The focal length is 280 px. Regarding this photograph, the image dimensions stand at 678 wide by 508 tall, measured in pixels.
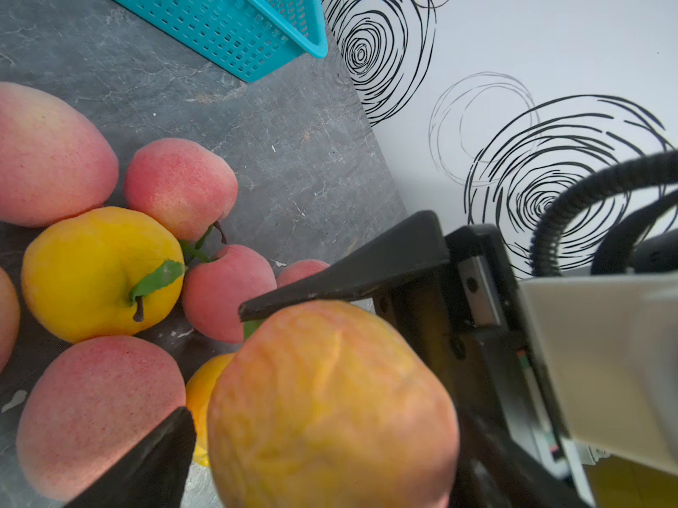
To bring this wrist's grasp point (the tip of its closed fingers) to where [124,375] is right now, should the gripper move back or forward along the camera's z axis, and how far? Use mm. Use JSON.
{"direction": "forward", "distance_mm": 40}

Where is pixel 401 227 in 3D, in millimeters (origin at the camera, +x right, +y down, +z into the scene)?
(22, -9, 103)

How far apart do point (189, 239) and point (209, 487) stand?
0.178 m

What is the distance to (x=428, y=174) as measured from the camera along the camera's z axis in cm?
67.1

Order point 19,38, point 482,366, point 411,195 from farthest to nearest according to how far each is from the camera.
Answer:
point 411,195 → point 19,38 → point 482,366

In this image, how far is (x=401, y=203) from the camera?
0.651m

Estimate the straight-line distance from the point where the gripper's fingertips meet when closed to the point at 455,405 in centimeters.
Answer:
5.7

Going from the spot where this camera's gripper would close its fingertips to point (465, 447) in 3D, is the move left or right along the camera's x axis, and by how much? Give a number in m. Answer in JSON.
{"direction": "right", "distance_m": 0.043}

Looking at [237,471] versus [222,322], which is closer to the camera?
[237,471]

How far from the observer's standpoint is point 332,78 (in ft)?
1.870

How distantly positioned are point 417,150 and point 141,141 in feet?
1.866

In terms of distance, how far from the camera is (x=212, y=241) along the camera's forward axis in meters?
0.269

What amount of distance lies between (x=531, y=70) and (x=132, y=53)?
24.43 inches

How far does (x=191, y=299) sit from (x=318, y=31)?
31.9 cm

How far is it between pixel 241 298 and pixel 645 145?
663 millimetres

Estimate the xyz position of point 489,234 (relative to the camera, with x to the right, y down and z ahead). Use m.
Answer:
(0.057, -0.007, 0.114)

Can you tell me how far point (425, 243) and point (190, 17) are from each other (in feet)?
1.079

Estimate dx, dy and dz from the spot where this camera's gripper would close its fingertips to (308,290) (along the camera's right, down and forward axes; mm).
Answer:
(-5, -39, 4)

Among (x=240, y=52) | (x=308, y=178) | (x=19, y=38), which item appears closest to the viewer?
(x=19, y=38)

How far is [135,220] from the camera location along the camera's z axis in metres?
0.163

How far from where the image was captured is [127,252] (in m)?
0.150

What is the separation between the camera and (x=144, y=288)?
147 millimetres

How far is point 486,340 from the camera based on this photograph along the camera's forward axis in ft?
0.328

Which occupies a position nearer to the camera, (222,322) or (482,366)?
(482,366)

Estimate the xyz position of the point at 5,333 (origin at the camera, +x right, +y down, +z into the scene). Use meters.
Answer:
(-0.154, 0.034, 0.121)

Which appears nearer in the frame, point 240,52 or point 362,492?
point 362,492

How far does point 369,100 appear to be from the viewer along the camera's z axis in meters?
0.693
